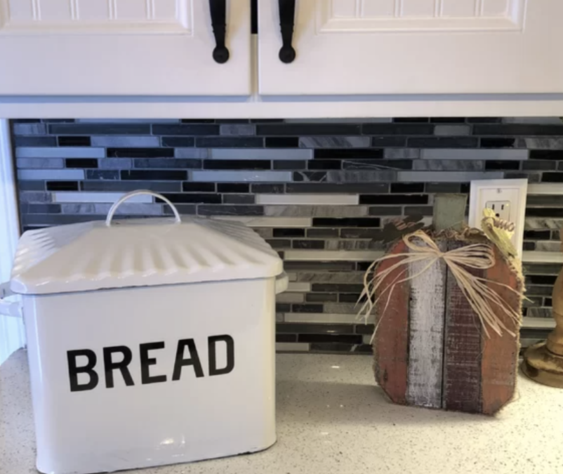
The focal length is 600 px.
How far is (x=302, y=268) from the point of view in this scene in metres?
1.05

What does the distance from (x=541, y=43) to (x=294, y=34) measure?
0.91 ft

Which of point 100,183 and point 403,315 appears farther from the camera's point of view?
point 100,183

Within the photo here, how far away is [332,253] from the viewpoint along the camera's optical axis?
104 centimetres

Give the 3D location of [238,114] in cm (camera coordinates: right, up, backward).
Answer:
(-5, 15, -71)

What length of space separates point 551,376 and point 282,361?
0.43 m

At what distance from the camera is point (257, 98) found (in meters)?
0.70

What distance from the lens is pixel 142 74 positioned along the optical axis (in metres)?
0.67

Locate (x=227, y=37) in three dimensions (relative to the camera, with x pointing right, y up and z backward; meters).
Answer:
(-0.06, 0.22, -0.67)

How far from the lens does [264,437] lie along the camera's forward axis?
79 cm

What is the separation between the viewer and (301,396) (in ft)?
3.05

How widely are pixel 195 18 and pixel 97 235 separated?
0.31m

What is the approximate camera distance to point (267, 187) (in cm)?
102

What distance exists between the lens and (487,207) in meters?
1.00

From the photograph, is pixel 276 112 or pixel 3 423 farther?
pixel 3 423

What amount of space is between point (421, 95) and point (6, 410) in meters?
0.73

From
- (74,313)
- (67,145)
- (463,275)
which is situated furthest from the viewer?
(67,145)

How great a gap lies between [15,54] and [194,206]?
0.42m

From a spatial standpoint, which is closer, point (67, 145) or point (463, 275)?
point (463, 275)

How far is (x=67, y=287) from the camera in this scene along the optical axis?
0.68m

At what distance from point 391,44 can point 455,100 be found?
4.1 inches

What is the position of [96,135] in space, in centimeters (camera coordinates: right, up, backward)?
(-31, 17, -99)

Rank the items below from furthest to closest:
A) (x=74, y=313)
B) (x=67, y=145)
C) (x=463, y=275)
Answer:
(x=67, y=145) > (x=463, y=275) > (x=74, y=313)
